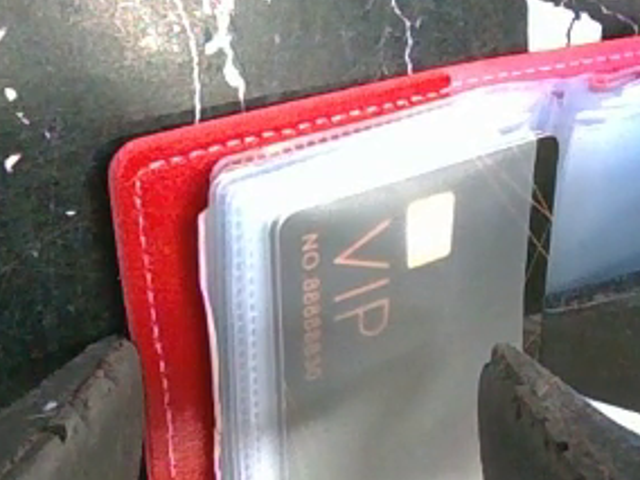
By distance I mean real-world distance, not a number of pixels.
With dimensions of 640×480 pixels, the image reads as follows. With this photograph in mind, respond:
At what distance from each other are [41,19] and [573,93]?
0.091 meters

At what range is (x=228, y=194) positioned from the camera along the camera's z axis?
0.444ft

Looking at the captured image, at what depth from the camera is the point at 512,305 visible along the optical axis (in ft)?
0.563

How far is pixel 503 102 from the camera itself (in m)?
0.160

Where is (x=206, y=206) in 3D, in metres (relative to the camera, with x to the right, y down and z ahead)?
(-0.016, -0.005, 0.141)

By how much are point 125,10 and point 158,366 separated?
5.4 cm

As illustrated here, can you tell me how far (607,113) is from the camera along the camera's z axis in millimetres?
167

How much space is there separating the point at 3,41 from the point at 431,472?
0.349 feet

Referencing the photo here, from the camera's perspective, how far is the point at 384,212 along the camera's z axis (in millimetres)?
148

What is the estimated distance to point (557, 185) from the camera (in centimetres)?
16.6

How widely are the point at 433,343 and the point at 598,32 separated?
0.063 m

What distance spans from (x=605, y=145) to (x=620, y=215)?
0.016 metres

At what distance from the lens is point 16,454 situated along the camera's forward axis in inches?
3.75

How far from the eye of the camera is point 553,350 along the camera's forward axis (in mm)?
179

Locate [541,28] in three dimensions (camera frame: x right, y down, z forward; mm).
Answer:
(38, -36, 166)

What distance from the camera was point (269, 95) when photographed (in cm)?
14.4

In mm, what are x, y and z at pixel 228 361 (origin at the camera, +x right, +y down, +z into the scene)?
(-14, 18, 148)

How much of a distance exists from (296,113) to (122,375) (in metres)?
0.046
